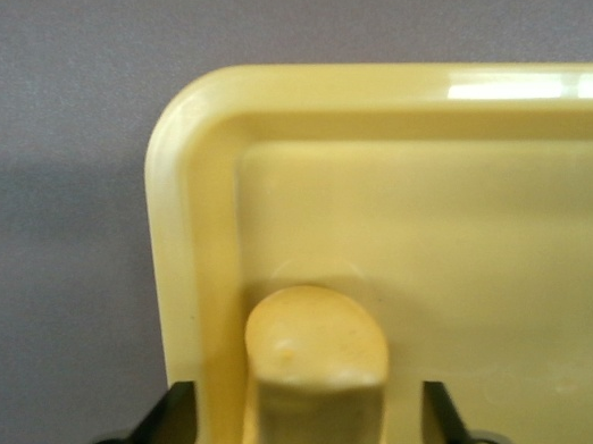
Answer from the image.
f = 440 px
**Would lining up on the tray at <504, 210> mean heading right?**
Yes

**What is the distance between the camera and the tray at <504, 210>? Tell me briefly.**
The tray at <504, 210> sits about 18.3 centimeters away.

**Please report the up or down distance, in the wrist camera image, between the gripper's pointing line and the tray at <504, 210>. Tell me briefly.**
I'd say 7.6 centimeters up.

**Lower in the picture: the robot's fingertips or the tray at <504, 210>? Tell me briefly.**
In the picture, the robot's fingertips appear lower than the tray at <504, 210>.

